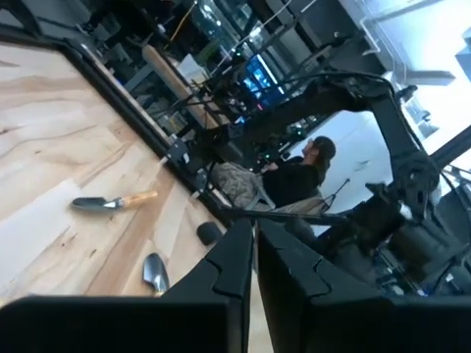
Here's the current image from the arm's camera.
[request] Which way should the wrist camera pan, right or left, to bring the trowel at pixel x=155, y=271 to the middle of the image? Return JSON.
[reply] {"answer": "left"}
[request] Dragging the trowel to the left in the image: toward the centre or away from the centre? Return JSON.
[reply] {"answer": "away from the centre"}
